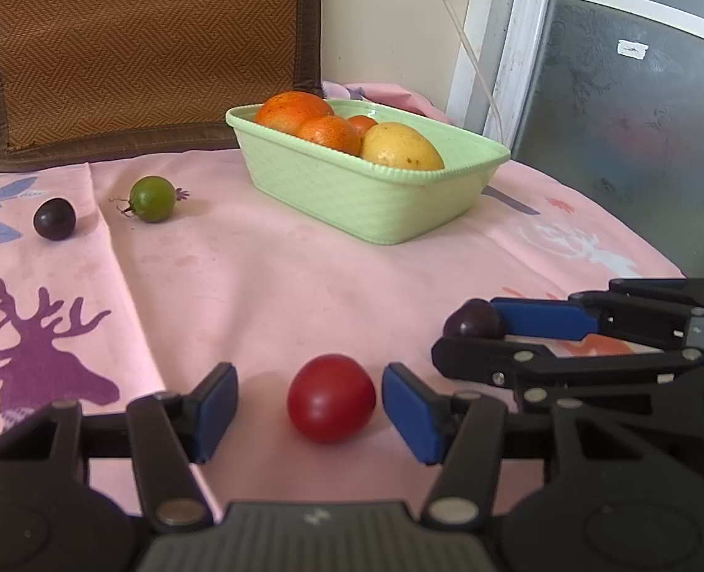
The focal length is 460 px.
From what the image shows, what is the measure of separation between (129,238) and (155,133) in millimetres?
198

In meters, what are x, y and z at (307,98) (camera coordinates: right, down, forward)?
(-0.030, -0.132, 0.305)

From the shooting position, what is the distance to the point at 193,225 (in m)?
0.26

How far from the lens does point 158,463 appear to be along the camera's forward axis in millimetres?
69

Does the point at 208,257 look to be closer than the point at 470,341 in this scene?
No

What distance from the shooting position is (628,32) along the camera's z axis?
0.42m

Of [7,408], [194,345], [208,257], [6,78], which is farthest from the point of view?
[6,78]

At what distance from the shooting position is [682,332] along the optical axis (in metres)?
0.16

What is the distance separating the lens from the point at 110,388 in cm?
15.2

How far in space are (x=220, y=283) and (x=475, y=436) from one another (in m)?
0.16

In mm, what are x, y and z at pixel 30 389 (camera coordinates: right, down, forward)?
(-121, 41, 141)

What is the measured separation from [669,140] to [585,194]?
144 mm

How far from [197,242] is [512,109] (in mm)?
516

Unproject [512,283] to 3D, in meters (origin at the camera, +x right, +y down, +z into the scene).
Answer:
(0.099, -0.001, 0.272)

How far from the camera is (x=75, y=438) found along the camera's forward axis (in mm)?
72

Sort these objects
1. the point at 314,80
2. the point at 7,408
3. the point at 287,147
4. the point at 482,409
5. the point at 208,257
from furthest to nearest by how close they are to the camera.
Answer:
the point at 314,80
the point at 287,147
the point at 208,257
the point at 7,408
the point at 482,409

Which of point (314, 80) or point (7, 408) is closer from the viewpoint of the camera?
point (7, 408)

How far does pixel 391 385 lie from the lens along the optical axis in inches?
5.52

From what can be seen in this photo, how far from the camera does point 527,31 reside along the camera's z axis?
1.727 ft

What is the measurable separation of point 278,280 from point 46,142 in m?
0.32

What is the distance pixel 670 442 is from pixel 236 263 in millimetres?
207

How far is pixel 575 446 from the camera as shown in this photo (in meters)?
0.07

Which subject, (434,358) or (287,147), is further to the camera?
(287,147)
